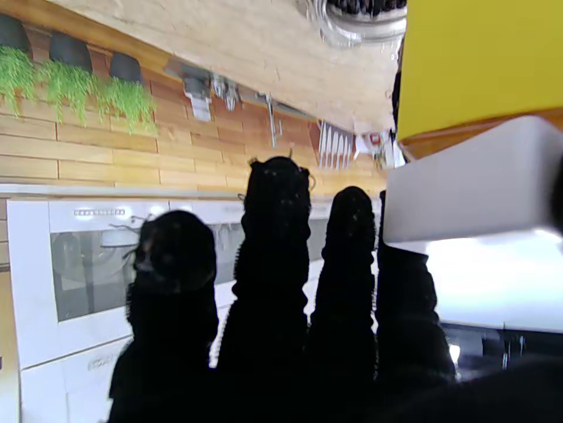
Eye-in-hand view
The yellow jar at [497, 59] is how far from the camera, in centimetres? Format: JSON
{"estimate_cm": 9.1}
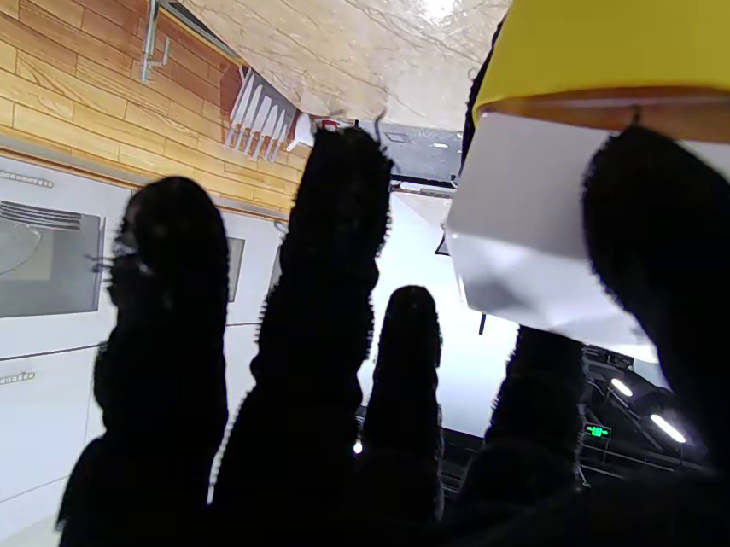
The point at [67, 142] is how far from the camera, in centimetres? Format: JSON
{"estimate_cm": 51.9}
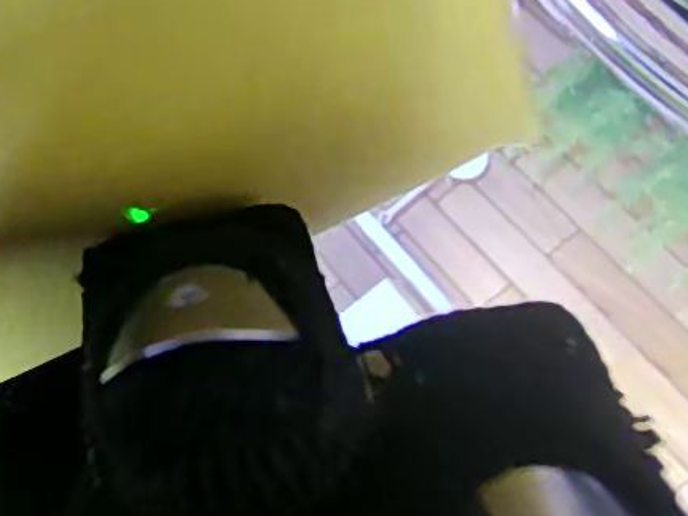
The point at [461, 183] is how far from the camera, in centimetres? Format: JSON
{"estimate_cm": 62.9}
